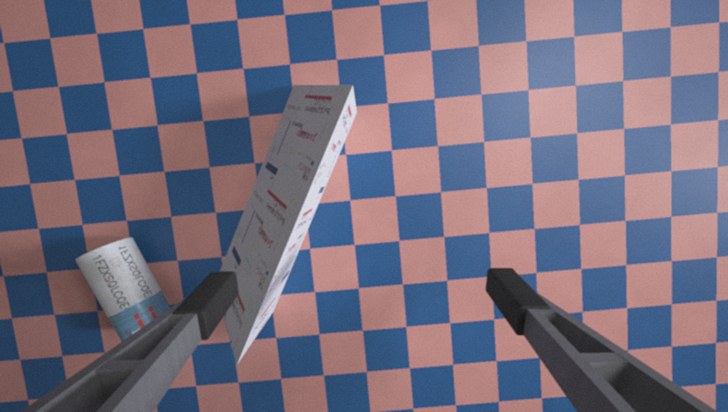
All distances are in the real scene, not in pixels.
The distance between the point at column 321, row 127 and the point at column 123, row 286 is 5.2 in.
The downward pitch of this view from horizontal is 85 degrees.
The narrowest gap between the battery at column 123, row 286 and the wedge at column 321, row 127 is 1.0 in.
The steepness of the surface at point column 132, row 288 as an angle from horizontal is 48 degrees.
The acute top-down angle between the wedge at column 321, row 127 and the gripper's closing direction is 66 degrees.
